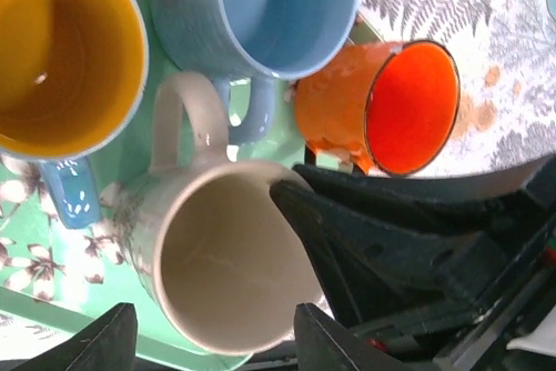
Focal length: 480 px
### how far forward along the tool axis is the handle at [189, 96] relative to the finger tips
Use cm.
11.1

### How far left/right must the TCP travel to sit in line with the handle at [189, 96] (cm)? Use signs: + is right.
-1.4

